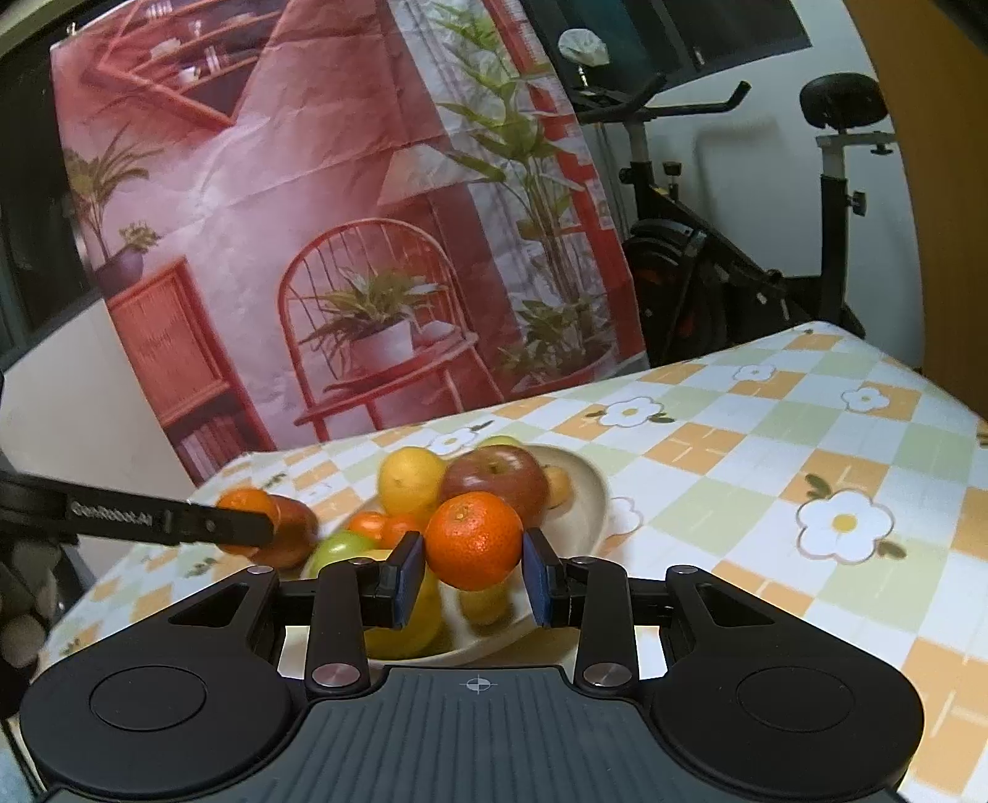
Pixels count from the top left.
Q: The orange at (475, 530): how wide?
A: That'd be about 0.030 m.
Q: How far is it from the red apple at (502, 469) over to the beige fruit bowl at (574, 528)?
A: Roughly 0.059 m in a straight line.
